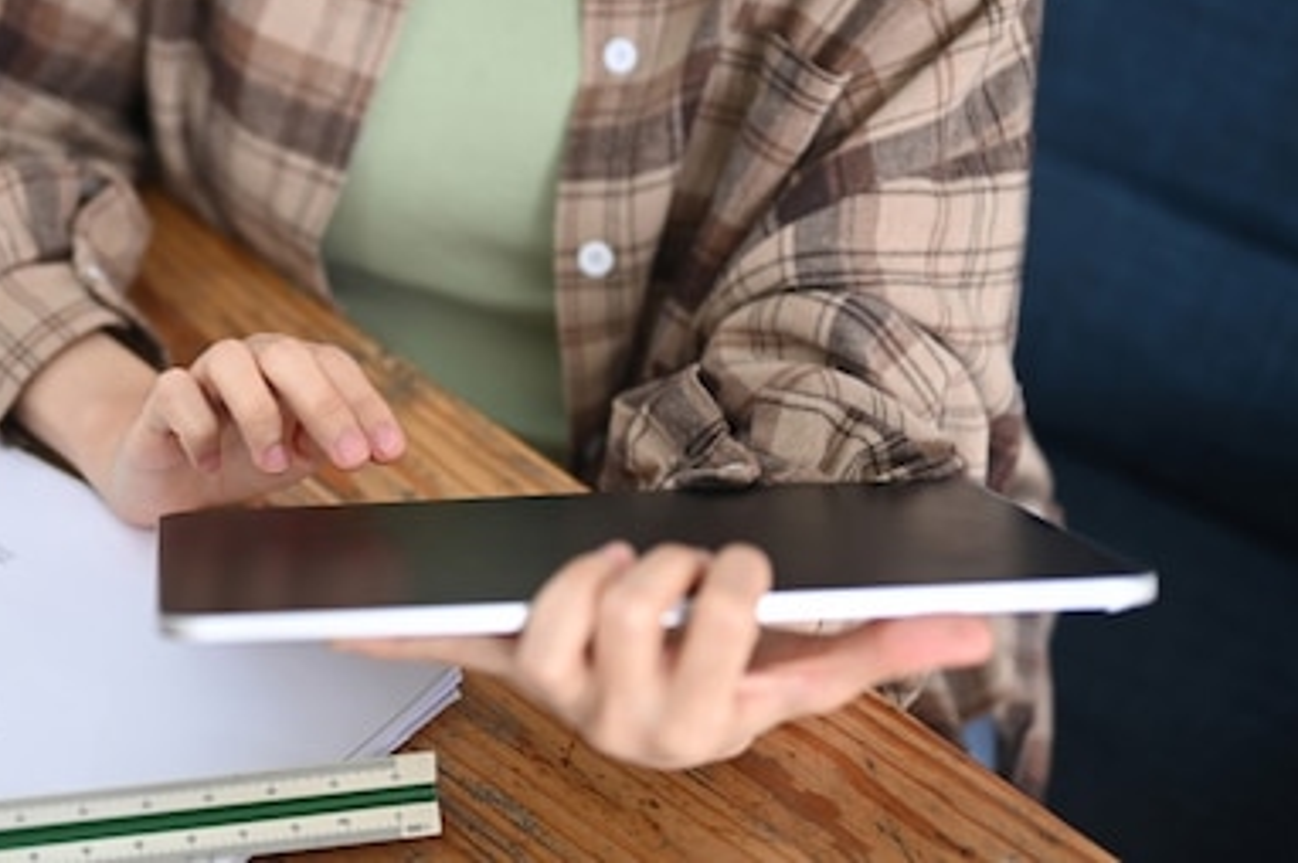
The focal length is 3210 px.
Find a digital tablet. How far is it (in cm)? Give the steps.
Pixel: (562, 528)
Endpoints: (161, 569), (1146, 569)
Size in pixels = 1146 − 161 = 985 px
Actual size ≈ 24.5 cm
Depth = focal length × actual size ÷ size in pixels = 3210 × 24.5 ÷ 985 = 79.8 cm
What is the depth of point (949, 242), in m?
0.986
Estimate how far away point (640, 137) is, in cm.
105.5
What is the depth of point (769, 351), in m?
0.986
